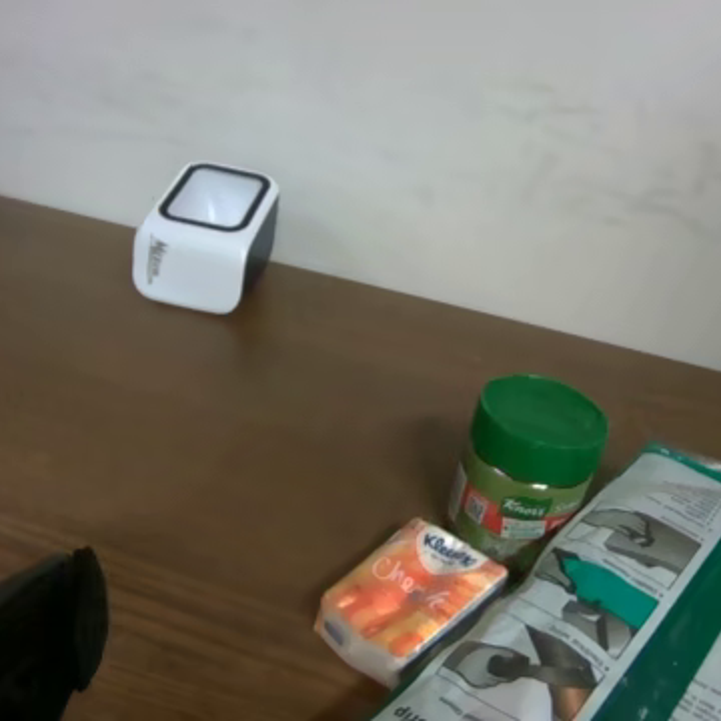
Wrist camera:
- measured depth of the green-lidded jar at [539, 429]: 12.1 in.
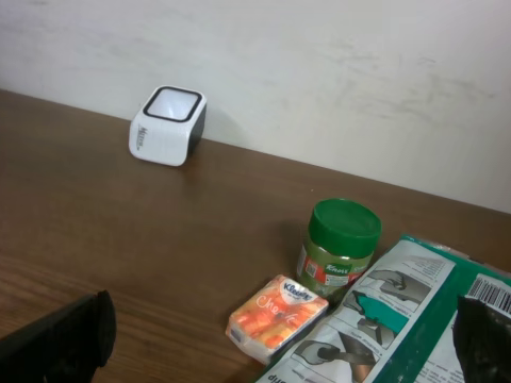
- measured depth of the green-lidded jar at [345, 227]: 12.1 in.
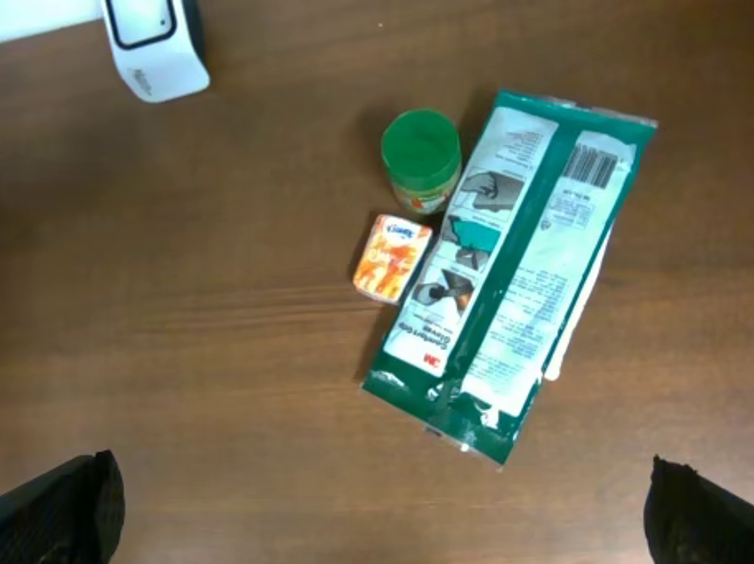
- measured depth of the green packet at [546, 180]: 17.8 in.
